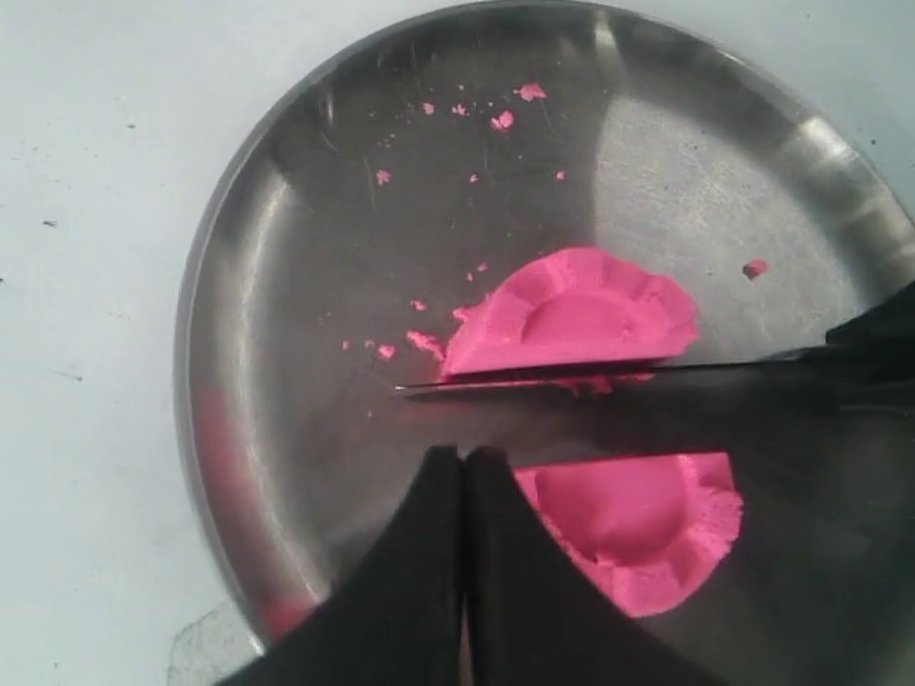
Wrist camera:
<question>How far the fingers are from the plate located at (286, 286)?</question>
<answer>The plate located at (286, 286) lies roughly 11.1 centimeters from the fingertips.</answer>
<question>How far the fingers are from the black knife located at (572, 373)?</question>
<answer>The black knife located at (572, 373) lies roughly 9.8 centimeters from the fingertips.</answer>
